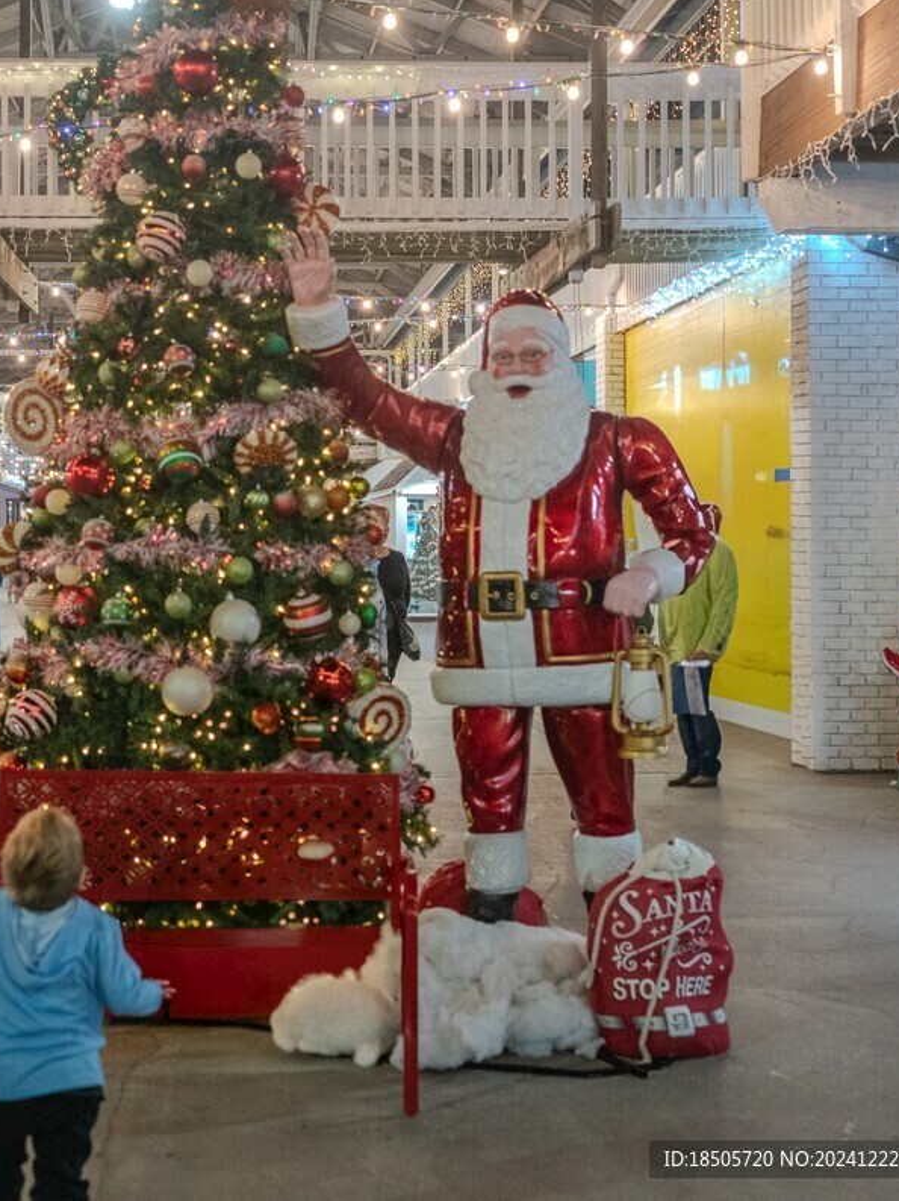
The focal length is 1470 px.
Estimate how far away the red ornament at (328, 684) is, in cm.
484.8
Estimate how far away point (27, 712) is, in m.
4.871
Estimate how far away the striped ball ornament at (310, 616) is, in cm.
485.9
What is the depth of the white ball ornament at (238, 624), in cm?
480.1
